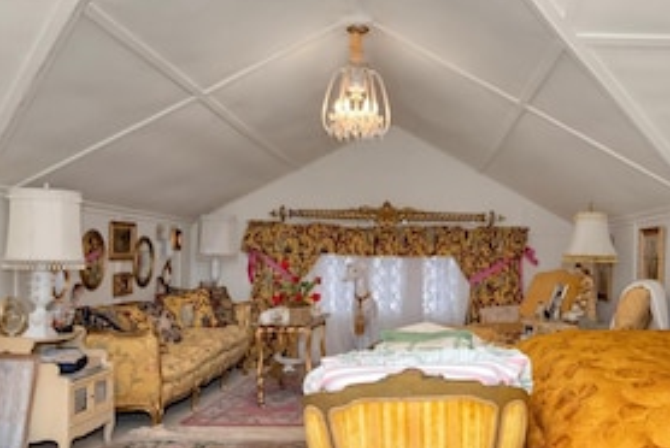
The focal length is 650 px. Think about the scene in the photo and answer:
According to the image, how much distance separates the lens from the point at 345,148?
26.5ft

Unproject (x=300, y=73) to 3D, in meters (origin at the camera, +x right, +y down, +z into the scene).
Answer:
(-0.25, -1.20, 5.44)

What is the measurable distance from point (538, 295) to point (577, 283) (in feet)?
1.66

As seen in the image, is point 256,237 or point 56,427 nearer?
point 56,427

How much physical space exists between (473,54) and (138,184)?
124 inches

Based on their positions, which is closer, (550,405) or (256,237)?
(550,405)

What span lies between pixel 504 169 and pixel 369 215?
1724mm

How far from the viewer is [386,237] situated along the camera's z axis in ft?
25.7

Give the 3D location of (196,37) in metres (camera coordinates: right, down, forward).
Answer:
(-0.82, -1.13, 4.23)

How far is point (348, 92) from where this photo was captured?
13.8 feet

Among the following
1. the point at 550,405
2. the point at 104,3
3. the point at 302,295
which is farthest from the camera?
the point at 302,295

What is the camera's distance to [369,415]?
2.01 m

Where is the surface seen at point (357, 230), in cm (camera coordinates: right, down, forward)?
(32, 9, 791)

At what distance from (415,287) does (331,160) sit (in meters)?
1.87

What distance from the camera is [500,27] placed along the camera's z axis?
3934 mm

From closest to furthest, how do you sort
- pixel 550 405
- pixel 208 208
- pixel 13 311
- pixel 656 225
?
pixel 550 405, pixel 13 311, pixel 656 225, pixel 208 208

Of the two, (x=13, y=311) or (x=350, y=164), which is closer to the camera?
(x=13, y=311)

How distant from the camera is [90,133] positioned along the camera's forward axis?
15.0ft

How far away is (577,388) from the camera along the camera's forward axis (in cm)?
253

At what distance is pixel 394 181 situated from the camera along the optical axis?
7972 millimetres

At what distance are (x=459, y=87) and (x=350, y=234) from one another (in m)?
2.93

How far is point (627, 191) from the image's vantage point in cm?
538

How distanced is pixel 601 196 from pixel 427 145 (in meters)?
2.50
